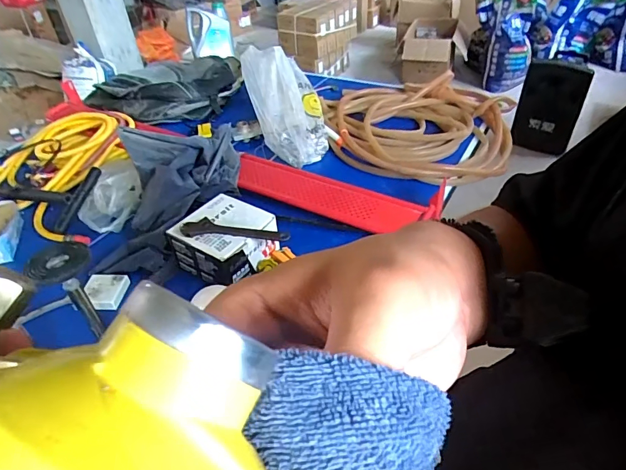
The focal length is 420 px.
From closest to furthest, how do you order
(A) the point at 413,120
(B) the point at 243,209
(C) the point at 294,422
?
(C) the point at 294,422 → (B) the point at 243,209 → (A) the point at 413,120

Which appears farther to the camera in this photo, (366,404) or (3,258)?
(3,258)

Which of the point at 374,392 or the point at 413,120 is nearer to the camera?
the point at 374,392

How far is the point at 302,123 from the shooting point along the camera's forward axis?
57.66 inches

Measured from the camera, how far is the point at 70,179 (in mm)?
1401

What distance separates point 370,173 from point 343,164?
10.2 cm

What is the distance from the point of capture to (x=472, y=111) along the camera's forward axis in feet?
5.364

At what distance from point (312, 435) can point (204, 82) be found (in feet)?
6.375

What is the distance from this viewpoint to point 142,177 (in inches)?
48.33

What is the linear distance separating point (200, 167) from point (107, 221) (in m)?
0.353

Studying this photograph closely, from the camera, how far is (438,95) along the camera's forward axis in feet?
5.377

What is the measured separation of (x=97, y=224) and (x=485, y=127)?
1.414m

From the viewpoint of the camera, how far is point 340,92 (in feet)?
5.999

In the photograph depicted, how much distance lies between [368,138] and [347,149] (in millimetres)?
136

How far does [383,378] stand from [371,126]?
5.169 ft

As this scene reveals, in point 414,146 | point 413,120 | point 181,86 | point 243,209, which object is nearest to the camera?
point 243,209

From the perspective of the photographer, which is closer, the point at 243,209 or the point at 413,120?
the point at 243,209

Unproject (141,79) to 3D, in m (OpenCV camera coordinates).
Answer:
(-0.789, -0.715, 1.951)

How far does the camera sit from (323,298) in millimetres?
138

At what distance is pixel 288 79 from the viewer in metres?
1.478

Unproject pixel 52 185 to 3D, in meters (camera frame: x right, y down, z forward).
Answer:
(-0.859, -0.162, 1.400)

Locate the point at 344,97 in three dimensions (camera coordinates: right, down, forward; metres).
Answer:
(0.133, -0.576, 1.768)

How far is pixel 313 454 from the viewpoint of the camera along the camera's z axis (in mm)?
84
